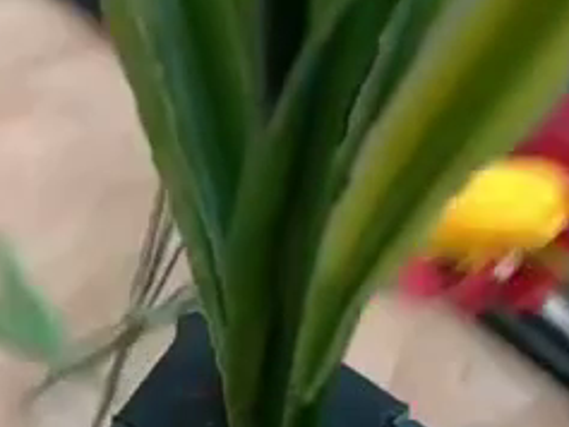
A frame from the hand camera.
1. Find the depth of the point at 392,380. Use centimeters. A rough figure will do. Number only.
68
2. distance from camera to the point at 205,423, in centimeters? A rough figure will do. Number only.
7
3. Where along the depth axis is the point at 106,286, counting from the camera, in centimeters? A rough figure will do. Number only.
55
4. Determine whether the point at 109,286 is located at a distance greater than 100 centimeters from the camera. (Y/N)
N
